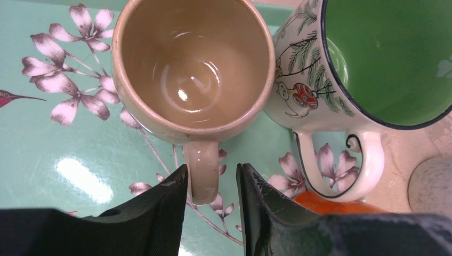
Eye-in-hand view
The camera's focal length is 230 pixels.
> Hey, can you tell whether the gripper is left or right of the green floral tray at x=82, y=160 in this picture?
right
> Taking the green floral tray at x=82, y=160 as the reference, is the handle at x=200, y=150 farther or closer from the camera's point of view?
closer
> relative to the green floral tray at x=82, y=160, is the beige mug left or right in the picture?
right
> Left or right: which way does the green floral tray at x=82, y=160 travel to reach the handle in this shot?
right
> To place the beige mug at the green floral tray at x=82, y=160, would a person move it down or up in the picture?
down
> To get to the beige mug, does the handle need to travel up or down in the frame?
up
